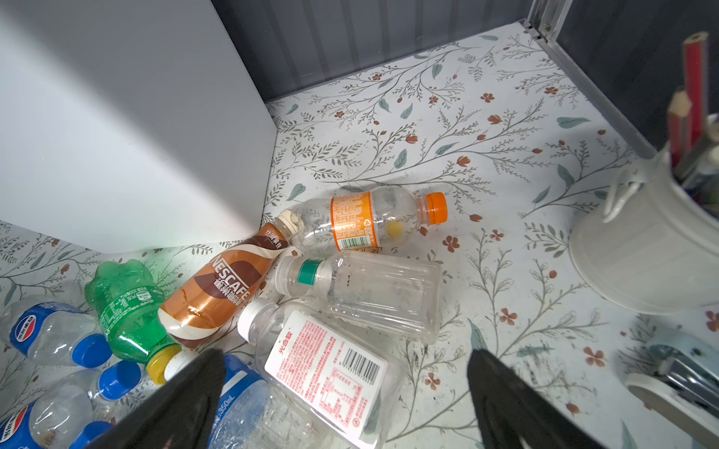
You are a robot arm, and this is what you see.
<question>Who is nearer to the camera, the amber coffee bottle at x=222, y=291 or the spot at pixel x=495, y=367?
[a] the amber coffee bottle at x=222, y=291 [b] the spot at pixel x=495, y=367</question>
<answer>b</answer>
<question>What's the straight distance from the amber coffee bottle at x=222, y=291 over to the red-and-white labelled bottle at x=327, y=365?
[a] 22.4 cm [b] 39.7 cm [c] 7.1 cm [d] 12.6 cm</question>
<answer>d</answer>
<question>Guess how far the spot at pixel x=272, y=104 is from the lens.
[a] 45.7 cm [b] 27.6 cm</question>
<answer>a</answer>
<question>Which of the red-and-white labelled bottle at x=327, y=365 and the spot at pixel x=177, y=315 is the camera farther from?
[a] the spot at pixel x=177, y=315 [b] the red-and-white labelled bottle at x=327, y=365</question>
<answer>a</answer>
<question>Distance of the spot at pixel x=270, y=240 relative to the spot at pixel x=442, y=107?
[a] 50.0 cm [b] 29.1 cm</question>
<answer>b</answer>
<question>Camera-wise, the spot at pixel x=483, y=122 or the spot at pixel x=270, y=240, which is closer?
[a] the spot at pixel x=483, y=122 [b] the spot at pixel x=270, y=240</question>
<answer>b</answer>
